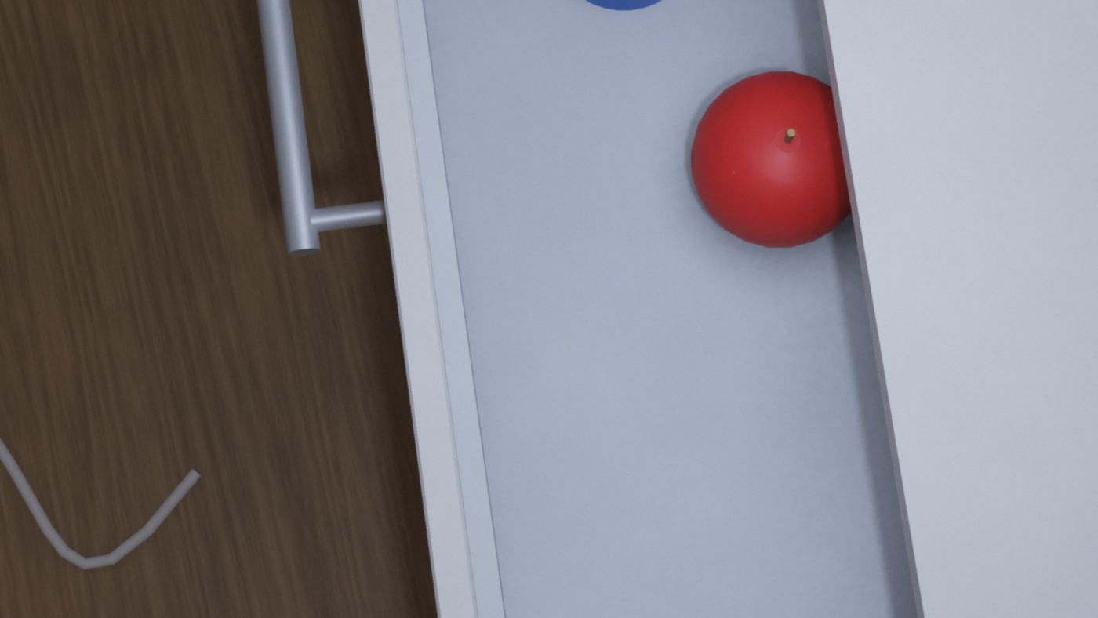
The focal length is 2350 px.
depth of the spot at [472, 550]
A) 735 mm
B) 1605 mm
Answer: A
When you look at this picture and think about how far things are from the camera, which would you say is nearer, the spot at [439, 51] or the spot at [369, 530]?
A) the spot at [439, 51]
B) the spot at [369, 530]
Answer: A
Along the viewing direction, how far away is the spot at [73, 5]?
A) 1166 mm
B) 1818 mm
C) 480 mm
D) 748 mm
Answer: A
